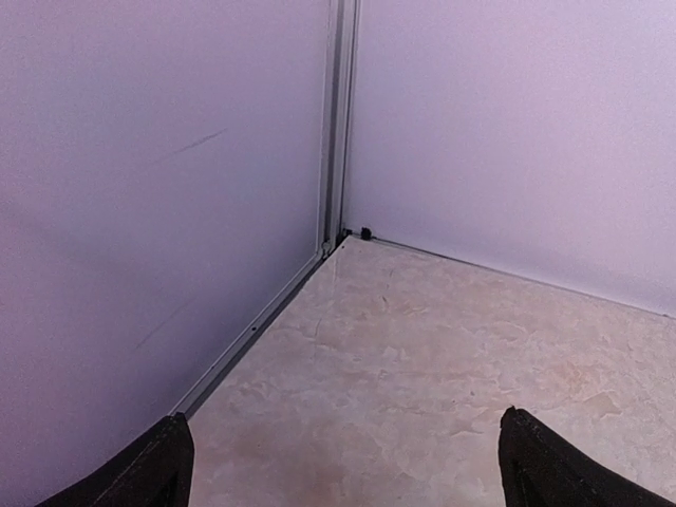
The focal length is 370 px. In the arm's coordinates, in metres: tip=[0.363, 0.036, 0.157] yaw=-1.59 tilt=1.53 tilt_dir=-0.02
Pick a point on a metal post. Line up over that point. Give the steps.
Metal post: at (340, 116)
Where the gripper would land: below the picture
Gap right in the picture ≈ 0.002 m
Gap up in the picture ≈ 0.442 m
Picture right, in the arm's axes = (cos(yaw), sin(yaw)) = (cos(-1.59), sin(-1.59)) = (-0.019, -1.000)
Picture up, in the arm's axes = (-sin(yaw), cos(yaw)) = (1.000, -0.019)
Move = gap right · picture right + gap up · picture up = 0.002 · (-0.019, -1.000) + 0.442 · (1.000, -0.019) = (0.442, -0.010) m
Goal = tip + move = (0.363, 0.036) + (0.442, -0.010) = (0.805, 0.026) m
Distance to move = √(0.442² + (-0.010)²) = 0.442 m
Lined up before the move (within 0.02 m)? 0.442 ≥ 0.02, so no
